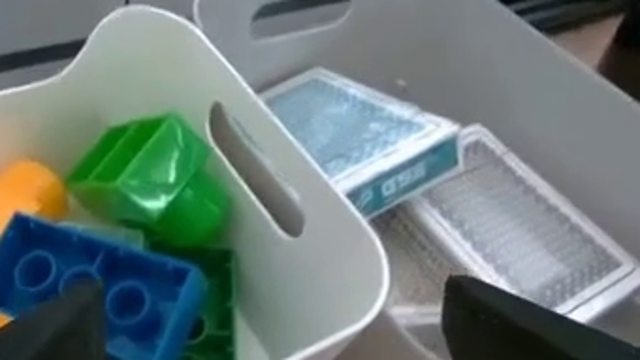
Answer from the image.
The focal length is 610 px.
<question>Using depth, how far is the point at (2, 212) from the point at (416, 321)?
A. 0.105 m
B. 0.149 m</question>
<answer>B.</answer>
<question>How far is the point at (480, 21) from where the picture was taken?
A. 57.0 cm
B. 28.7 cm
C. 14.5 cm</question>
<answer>B.</answer>
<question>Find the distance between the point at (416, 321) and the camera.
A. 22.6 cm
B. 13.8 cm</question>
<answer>A.</answer>
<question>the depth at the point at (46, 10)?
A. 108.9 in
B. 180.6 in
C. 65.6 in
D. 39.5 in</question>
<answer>C.</answer>
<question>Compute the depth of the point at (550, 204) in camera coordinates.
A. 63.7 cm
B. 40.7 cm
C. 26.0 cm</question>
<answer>C.</answer>
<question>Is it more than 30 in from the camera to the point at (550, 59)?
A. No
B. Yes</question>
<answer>A.</answer>
